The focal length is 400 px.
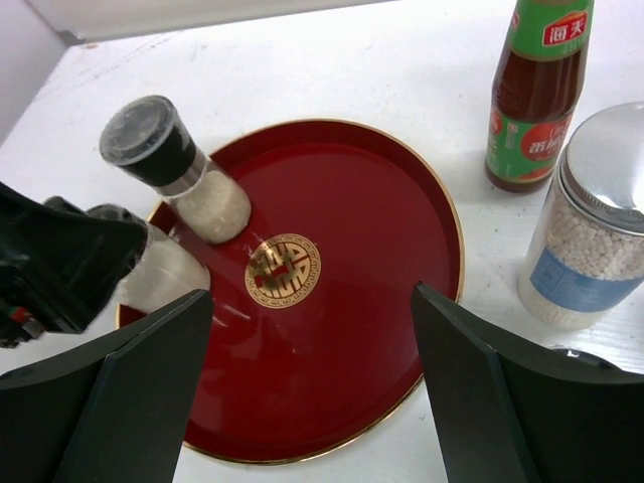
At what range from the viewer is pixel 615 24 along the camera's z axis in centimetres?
37.0

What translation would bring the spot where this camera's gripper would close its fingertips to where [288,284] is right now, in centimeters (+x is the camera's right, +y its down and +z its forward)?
(-2.5, 1.4, 19.0)

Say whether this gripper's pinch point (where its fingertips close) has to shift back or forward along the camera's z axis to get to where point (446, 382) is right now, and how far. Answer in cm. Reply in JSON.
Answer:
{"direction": "back", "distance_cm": 4.1}

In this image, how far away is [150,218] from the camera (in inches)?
15.38

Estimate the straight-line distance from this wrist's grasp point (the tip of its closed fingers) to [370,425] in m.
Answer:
0.145

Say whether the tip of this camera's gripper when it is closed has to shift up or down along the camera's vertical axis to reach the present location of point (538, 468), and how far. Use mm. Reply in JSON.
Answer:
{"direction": "down", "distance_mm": 19}

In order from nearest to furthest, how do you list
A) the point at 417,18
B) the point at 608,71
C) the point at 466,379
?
the point at 466,379 < the point at 608,71 < the point at 417,18

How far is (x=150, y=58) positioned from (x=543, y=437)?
671mm

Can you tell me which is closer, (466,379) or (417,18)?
(466,379)

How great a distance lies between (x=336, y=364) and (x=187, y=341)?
0.191 m

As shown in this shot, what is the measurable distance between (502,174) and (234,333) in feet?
0.829

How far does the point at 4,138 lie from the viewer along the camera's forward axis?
0.656 metres

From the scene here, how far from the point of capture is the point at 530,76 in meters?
0.229

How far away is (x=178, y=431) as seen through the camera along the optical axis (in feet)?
0.373

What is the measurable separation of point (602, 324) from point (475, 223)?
0.111m

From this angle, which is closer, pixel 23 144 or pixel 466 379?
pixel 466 379

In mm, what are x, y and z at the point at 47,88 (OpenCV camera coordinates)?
(-451, -257, 638)

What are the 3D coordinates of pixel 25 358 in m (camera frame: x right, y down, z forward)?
(-0.297, 0.113, 0.389)

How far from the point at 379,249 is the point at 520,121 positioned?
0.455ft

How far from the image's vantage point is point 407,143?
37.6cm

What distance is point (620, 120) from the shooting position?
16.3cm

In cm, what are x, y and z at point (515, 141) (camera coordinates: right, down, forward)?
(13.3, -7.2, 27.2)

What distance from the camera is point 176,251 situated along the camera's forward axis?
1.054ft

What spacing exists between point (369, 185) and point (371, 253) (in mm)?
68

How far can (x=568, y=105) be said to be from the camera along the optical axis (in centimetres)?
24.3

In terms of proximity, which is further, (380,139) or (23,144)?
(23,144)

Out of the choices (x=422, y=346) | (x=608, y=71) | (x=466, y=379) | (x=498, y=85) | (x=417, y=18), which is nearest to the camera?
(x=466, y=379)
